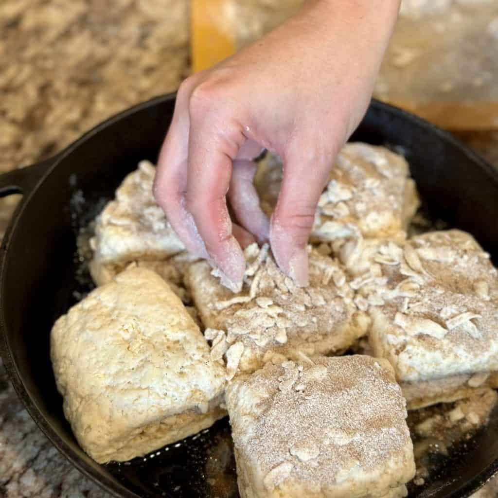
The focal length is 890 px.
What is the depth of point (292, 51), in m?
0.35
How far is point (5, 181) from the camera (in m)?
0.38
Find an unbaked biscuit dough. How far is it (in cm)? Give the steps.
Pixel: (134, 368)
Edges: (113, 280), (153, 449)
Apparent size = sqrt((153 - 113)^2 + (449 - 280)^2) = 174 px
True size: about 6.8 cm
Distance = focal length * true size / apparent size = 890 * 6.8 / 174 = 34.8 cm
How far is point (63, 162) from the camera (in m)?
0.40
